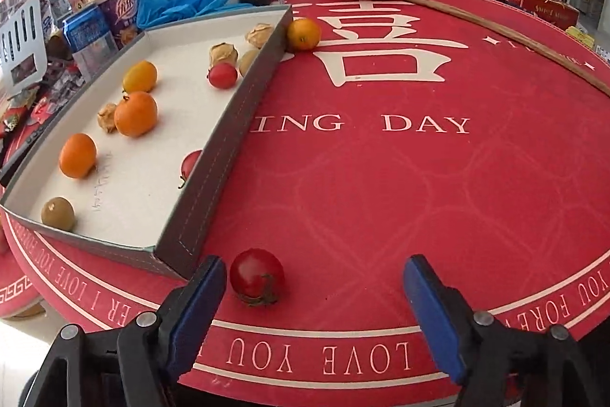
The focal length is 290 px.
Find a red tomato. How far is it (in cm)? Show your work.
Pixel: (257, 276)
Edge pixels: (252, 248), (261, 305)
Size in pixels = √((261 - 252)² + (305 - 248)²) = 58 px
Real size ≈ 2.4 cm
Depth = focal length × real size / size in pixels = 290 × 2.4 / 58 = 12.0 cm
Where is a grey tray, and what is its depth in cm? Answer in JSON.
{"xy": [222, 126], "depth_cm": 15.2}
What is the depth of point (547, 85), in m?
0.22
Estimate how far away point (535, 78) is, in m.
0.23
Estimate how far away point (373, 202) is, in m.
0.15
